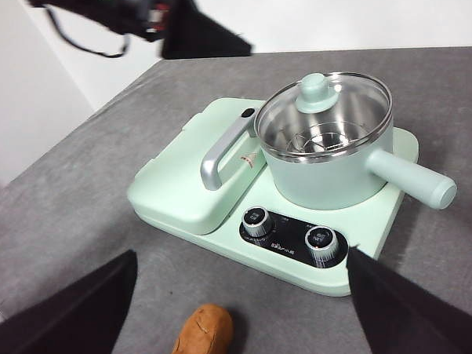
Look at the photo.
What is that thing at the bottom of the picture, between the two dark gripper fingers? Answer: It is a lumpy orange-brown object that looks like a sweet potato.
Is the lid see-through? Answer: Yes, it is.
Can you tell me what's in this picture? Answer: A pale green two-part countertop cooker with a lidded pot sits on a grey surface, with a lumpy orange-brown object in front of it and dark gripper parts at the edges.
How far is the lumpy orange-brown potato at (202, 338) from where the fingertips are? Measure in centimetres. Round it. Answer: 28 centimeters
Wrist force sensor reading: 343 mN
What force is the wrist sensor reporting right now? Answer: The wrist force sensor reads 343 mN.
